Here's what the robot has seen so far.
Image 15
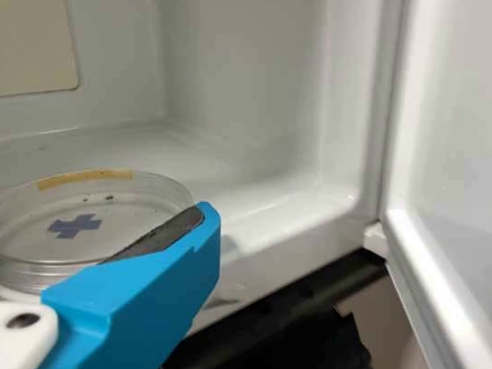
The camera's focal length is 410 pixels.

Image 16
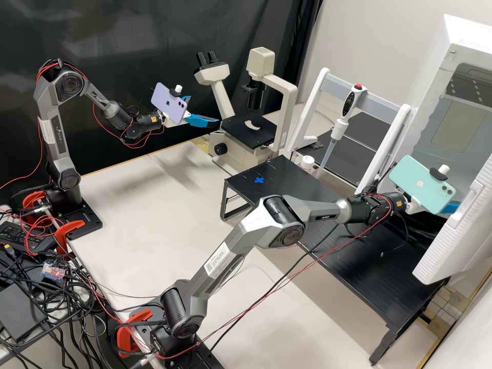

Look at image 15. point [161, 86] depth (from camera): 44.0 centimeters
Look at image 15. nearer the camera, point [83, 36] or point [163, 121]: point [83, 36]
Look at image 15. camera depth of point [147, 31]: 41.1 centimeters
